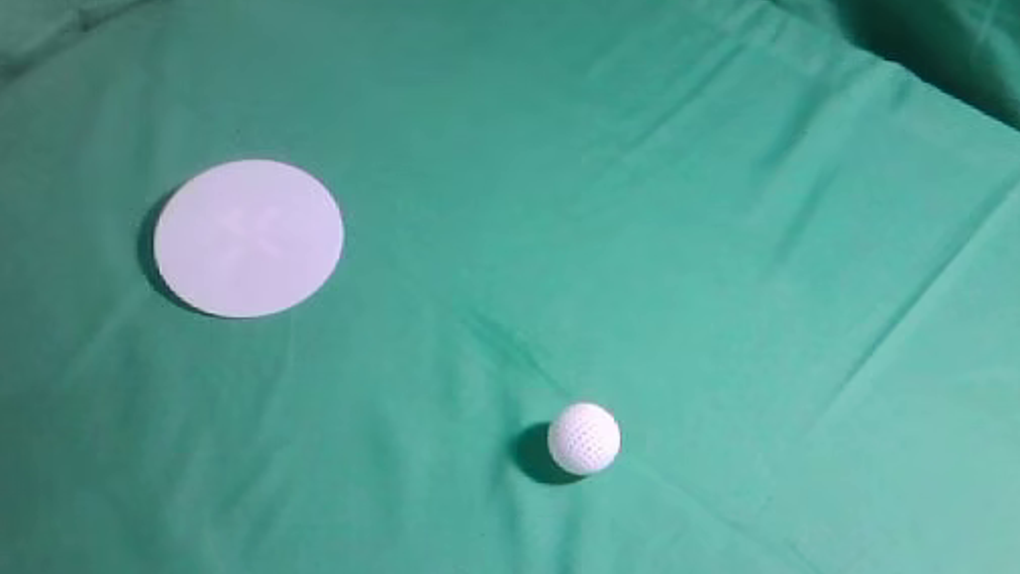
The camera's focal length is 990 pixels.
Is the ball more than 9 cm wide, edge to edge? No.
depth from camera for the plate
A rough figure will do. Looks like 66 cm.
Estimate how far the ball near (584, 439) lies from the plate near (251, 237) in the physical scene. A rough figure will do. Around 28 cm, point to point.
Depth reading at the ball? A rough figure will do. Depth: 54 cm.
